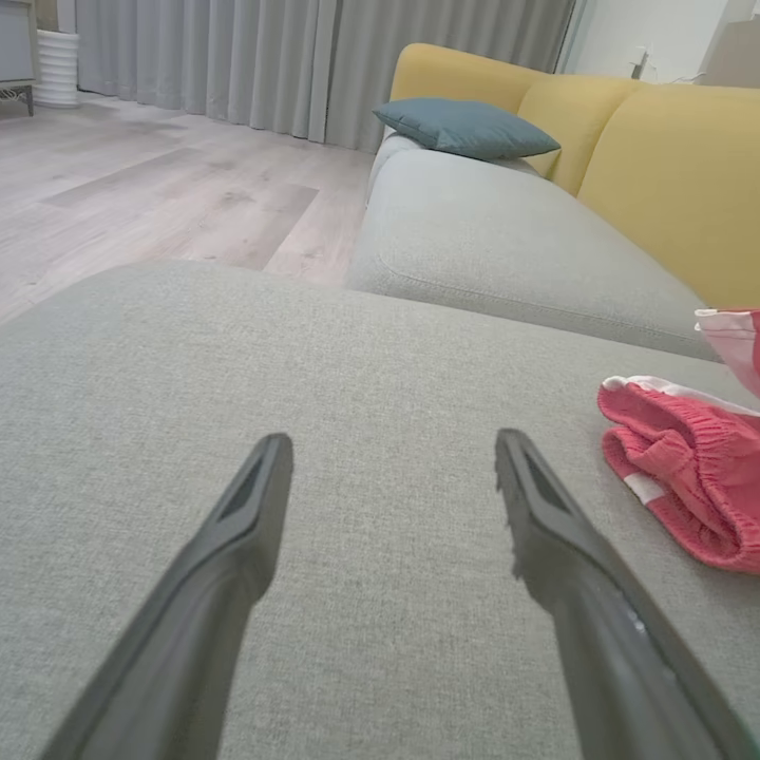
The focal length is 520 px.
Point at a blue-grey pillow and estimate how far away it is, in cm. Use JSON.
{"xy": [468, 128], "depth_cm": 161.0}
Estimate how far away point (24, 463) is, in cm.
23.7
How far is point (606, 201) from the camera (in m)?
1.37
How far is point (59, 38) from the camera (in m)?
2.55
